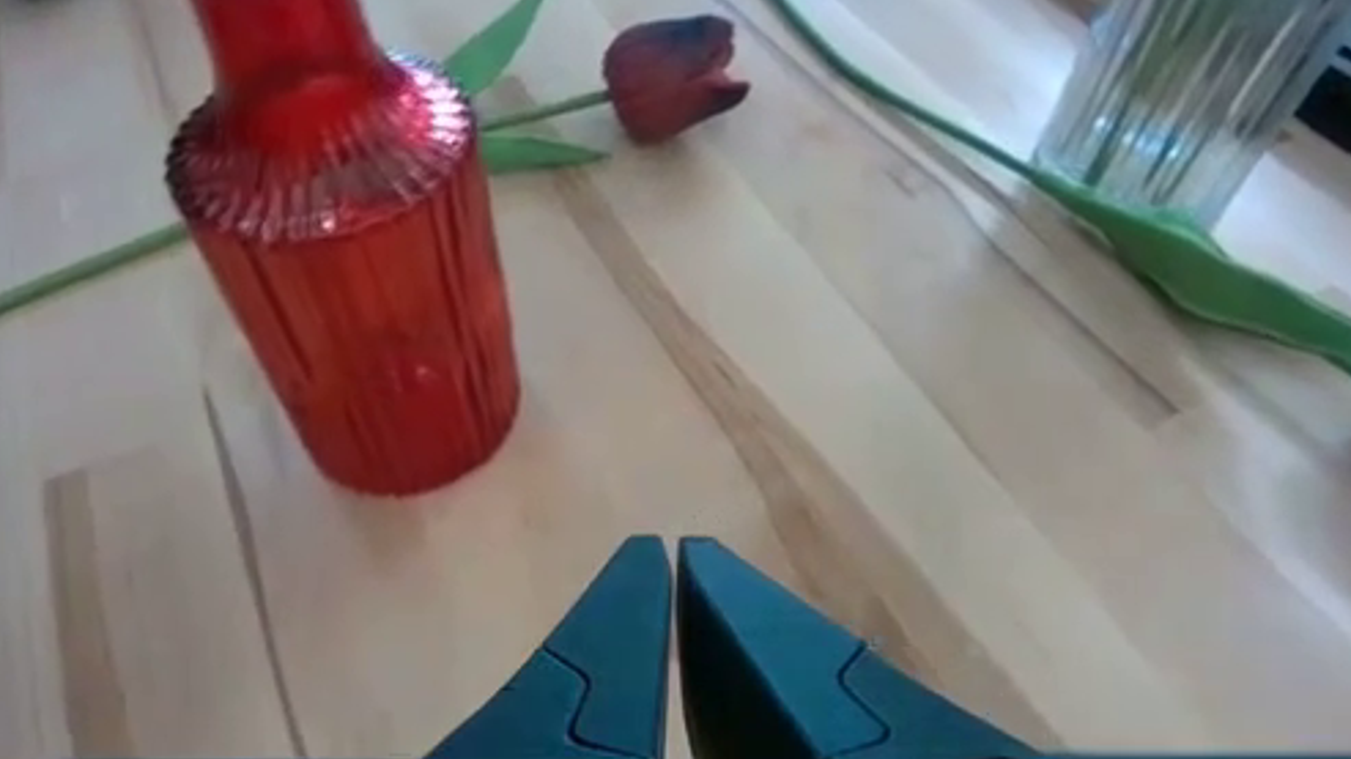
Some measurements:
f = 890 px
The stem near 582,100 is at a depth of 0.30 m.
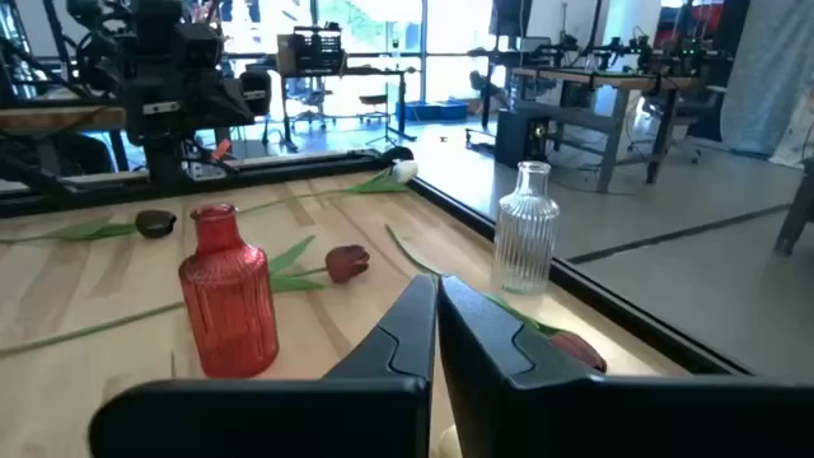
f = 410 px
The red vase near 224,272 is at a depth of 0.27 m.
